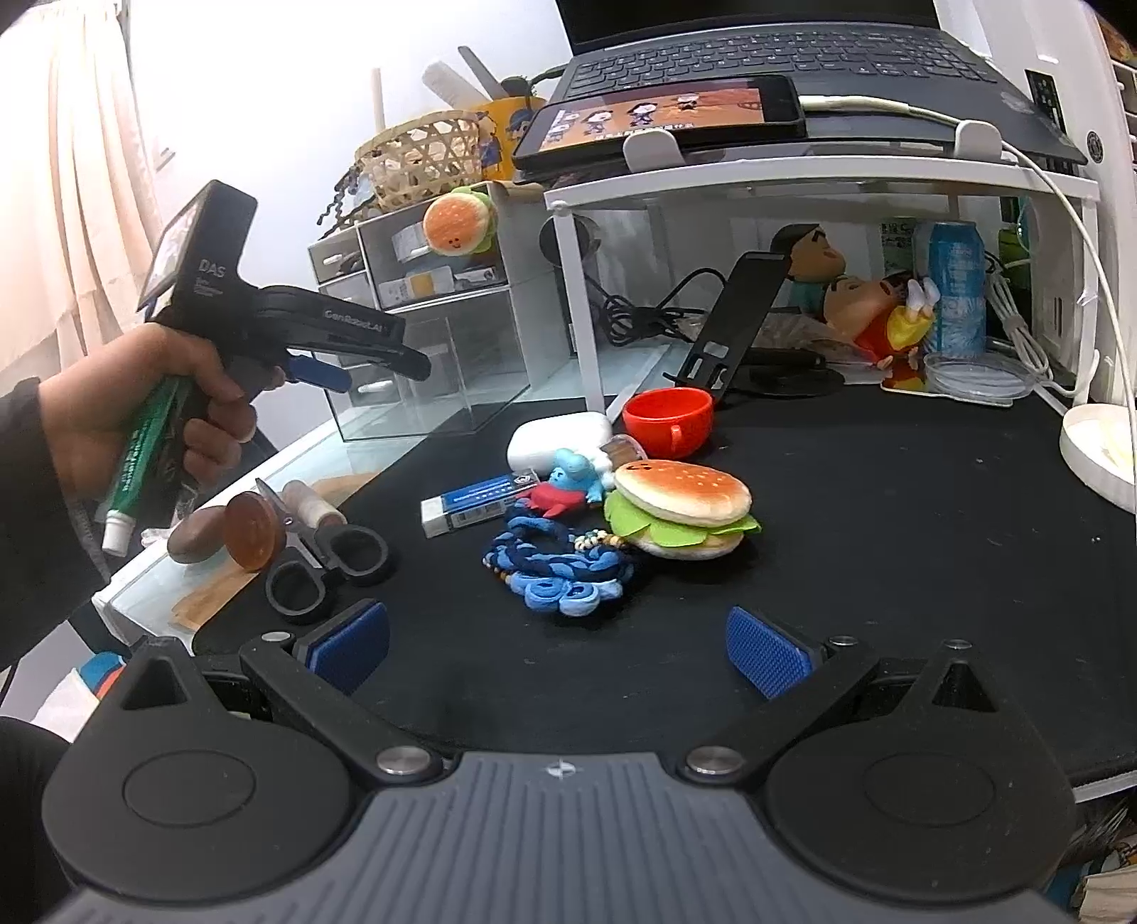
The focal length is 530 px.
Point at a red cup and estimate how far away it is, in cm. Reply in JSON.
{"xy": [669, 420], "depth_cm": 25.4}
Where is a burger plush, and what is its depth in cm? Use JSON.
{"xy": [679, 512], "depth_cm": 16.9}
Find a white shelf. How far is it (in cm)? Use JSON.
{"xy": [782, 178], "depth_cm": 21.9}
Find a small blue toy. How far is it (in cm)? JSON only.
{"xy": [576, 473], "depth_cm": 23.5}
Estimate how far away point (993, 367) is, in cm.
28.4
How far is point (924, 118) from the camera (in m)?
0.18
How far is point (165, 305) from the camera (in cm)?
19.3
